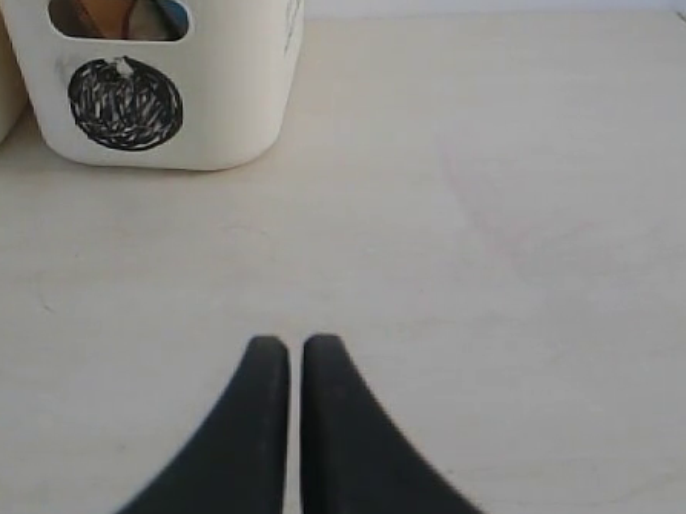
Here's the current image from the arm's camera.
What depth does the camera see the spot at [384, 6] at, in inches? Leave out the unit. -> 25.7
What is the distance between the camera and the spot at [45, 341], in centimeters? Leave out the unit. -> 36.2
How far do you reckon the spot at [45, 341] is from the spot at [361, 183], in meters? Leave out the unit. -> 0.204
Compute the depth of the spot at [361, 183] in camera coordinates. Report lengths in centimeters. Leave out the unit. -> 46.6
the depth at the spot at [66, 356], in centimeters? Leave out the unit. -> 35.5
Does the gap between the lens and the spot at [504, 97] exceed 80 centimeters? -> No
